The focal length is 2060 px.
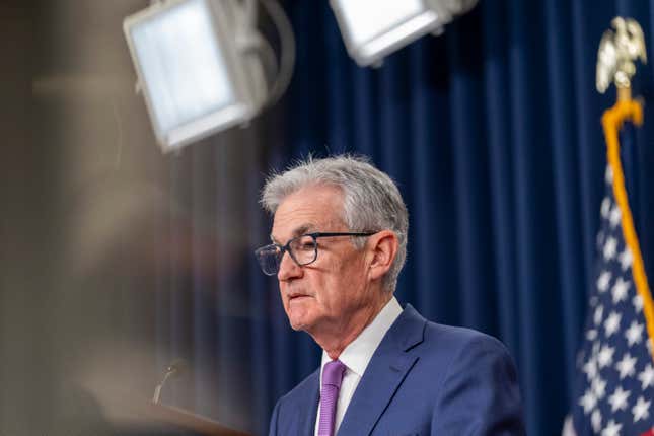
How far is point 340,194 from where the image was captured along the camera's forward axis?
4.47m

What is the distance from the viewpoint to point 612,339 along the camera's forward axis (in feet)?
20.5

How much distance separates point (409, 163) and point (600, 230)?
1878 mm

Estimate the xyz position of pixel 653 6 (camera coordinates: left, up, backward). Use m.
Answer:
(-1.10, 0.71, -6.97)

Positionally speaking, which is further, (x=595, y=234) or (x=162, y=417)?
(x=595, y=234)

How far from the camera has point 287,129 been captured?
9.66 metres

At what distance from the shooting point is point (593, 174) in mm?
7352

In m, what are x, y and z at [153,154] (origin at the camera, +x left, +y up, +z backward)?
(0.89, 0.32, -10.53)

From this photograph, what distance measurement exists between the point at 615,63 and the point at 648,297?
102 centimetres

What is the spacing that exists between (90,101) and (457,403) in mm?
7203

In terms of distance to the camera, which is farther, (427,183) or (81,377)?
(81,377)

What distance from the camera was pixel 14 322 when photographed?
34.3ft

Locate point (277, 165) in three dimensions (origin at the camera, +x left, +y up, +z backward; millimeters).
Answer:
(232, 244, -9641)

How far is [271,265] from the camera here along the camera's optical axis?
178 inches

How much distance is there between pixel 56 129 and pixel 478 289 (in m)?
3.59

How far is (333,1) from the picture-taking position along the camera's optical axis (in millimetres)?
7969

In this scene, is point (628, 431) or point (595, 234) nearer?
point (628, 431)

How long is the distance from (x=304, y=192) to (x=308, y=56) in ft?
16.7

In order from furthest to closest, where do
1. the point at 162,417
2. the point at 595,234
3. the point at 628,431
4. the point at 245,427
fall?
the point at 245,427 > the point at 595,234 > the point at 628,431 > the point at 162,417

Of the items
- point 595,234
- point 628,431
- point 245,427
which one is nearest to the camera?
point 628,431

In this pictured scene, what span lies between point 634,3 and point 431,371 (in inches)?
136

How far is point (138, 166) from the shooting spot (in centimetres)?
1053

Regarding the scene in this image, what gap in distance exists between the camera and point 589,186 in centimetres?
735
